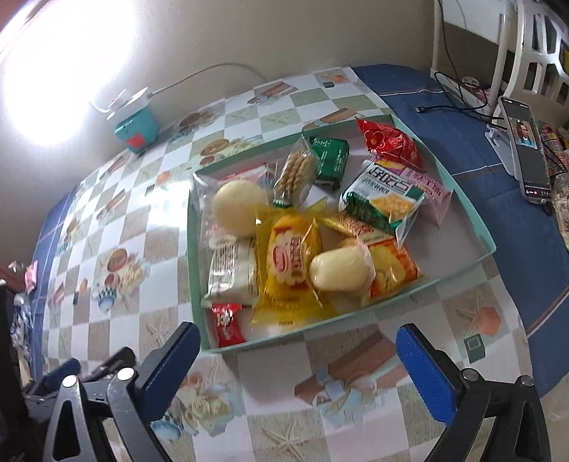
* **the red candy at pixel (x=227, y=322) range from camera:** 199 mm
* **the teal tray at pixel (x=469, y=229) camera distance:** 195 mm
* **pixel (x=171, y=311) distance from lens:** 234 mm
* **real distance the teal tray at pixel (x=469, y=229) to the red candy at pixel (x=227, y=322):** 264 mm
